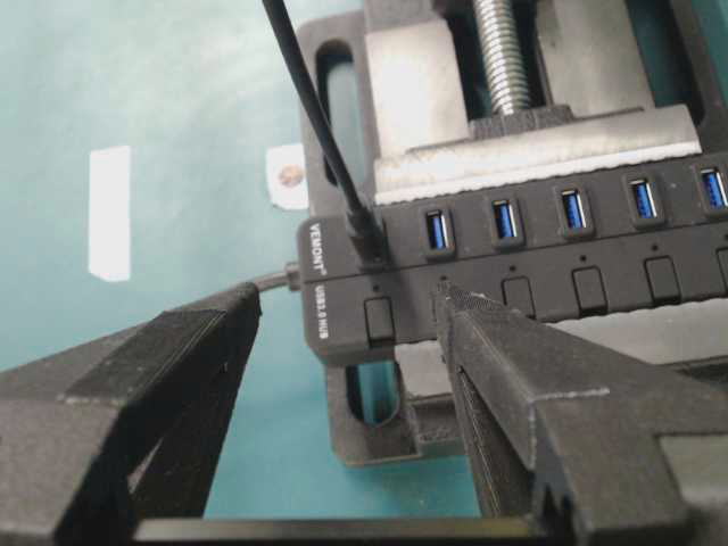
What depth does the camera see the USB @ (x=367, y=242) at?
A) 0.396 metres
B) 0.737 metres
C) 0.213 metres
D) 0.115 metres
C

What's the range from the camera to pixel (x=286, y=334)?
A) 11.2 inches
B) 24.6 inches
A

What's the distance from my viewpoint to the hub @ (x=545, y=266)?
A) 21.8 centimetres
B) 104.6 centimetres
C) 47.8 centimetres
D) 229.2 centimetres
A

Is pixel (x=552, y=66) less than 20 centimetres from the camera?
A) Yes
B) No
B

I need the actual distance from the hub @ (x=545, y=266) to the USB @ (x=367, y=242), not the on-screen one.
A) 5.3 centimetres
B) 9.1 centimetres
A

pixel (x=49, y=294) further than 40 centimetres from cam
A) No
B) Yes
A

